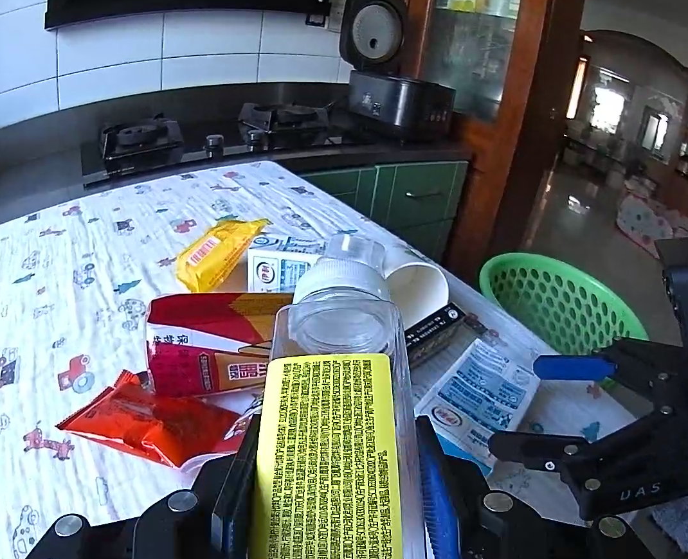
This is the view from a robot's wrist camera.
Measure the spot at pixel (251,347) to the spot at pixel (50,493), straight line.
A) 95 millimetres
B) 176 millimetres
B
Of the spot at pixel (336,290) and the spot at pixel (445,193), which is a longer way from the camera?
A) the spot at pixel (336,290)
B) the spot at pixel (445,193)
B
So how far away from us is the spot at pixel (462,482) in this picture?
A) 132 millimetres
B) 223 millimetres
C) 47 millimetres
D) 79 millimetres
D
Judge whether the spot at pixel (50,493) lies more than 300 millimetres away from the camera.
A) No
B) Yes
A
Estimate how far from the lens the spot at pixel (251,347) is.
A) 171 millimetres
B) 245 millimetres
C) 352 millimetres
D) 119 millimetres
B
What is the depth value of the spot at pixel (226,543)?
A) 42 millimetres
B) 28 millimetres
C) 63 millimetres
C
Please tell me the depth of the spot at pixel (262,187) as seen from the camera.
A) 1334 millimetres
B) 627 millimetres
B
